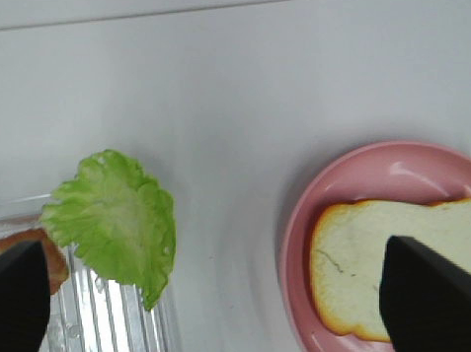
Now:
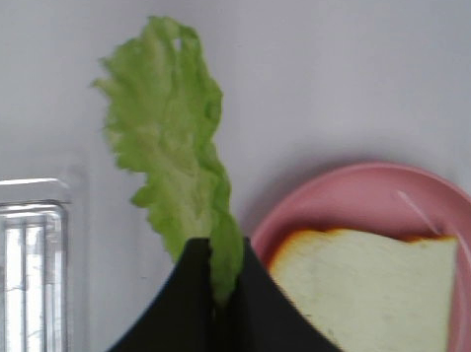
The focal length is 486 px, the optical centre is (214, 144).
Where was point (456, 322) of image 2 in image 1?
out of view
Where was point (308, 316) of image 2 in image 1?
[353, 275]
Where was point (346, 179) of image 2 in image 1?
[368, 159]
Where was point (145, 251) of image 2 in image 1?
[209, 236]
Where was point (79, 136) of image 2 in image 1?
[147, 150]
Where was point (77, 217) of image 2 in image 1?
hidden
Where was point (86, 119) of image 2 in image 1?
[151, 136]
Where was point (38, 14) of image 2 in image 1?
[107, 61]
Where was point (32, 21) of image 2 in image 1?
[103, 66]
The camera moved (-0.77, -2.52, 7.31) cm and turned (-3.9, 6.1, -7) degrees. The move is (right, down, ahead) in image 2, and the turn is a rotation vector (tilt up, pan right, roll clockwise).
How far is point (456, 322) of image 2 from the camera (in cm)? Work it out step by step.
Match in image 1: out of view, so can't triangulate
Depth ≈ 33.9 cm
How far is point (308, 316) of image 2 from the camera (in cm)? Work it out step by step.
Match in image 1: (353, 275)
Lens distortion: small
Corrected for the turn = (353, 275) rotated by (3.9, -6.1, 7) degrees = (283, 250)
Parallax in y = 250 - 316 = -66 px
Pixels from centre = 250 - 144 = 106 px
Depth = (focal length · move down - pixels from centre · move ahead) / parallax = (486 · (-2.52) - 106 · 7.31) / (-66) = (-1224.72 - 774.86) / (-66) = -1999.58 / (-66) = 30.3 cm
